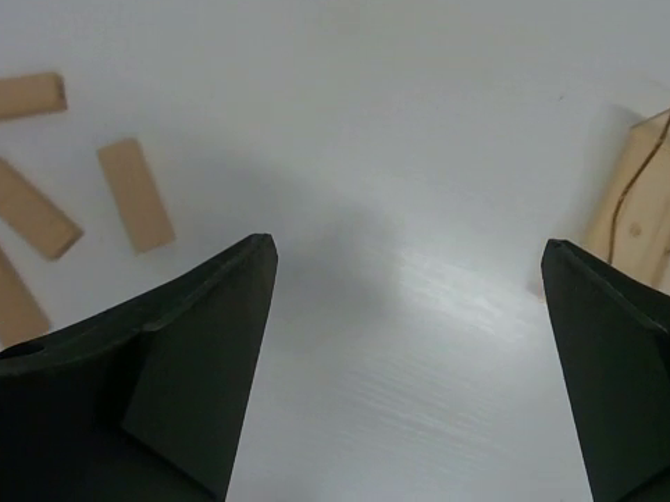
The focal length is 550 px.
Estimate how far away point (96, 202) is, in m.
0.373
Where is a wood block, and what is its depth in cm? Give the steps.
Position in the image: (17, 202)
Endpoints: (9, 224), (39, 191)
Apparent span = sqrt((39 - 9)^2 + (224 - 191)^2) = 45 px
Physical span ≈ 2.9 cm
Distance = focal length * physical span / apparent span = 550 * 2.9 / 45 = 35.4 cm
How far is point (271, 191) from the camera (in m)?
0.389
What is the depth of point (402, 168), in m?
0.404
